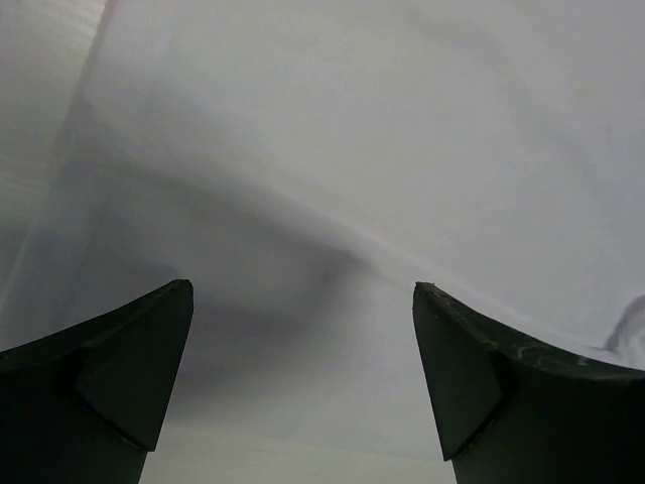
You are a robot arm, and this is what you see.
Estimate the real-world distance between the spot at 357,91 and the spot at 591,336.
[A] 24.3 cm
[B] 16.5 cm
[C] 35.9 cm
[A] 24.3 cm
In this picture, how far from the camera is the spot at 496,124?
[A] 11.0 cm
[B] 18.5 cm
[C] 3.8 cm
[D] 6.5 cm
[B] 18.5 cm
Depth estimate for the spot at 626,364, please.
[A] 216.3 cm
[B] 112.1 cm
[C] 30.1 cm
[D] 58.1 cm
[C] 30.1 cm
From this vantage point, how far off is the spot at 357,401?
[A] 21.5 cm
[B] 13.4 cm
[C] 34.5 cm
[A] 21.5 cm
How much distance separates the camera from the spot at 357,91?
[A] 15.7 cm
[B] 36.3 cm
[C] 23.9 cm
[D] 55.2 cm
[A] 15.7 cm
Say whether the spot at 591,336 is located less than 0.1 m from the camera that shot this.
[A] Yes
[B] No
[B] No
